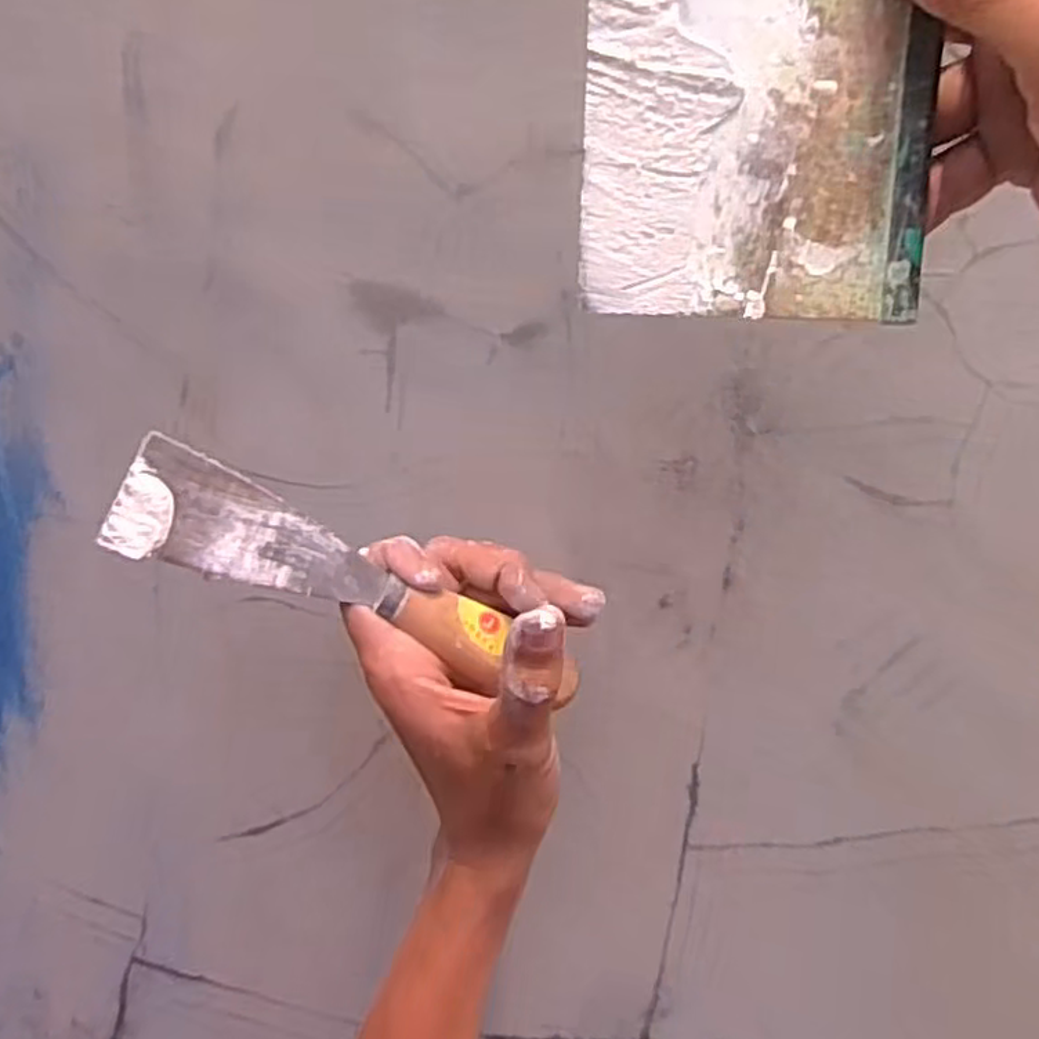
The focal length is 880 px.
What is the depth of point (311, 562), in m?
0.294
